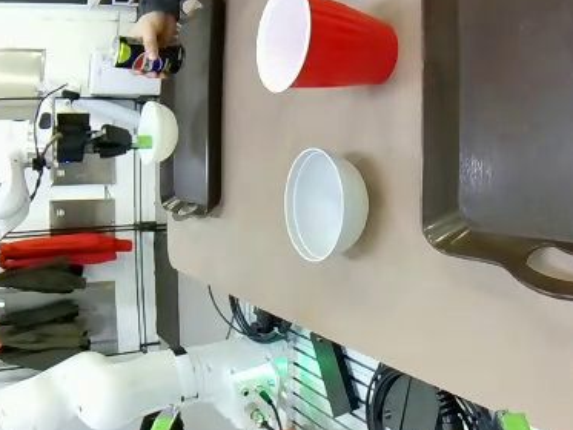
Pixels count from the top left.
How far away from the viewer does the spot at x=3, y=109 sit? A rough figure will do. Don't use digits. eleven feet
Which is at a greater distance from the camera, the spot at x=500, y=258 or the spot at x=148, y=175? the spot at x=148, y=175
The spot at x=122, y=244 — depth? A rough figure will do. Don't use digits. thirteen feet
